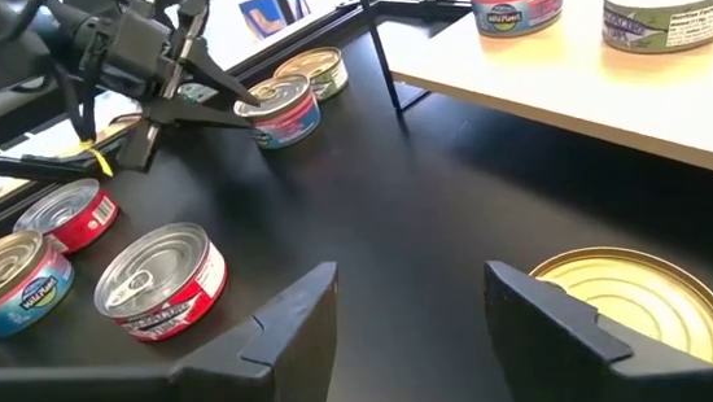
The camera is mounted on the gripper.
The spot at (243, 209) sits 38.7 centimeters from the camera.
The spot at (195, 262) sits 29.5 centimeters from the camera.
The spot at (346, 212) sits 33.7 centimeters from the camera.
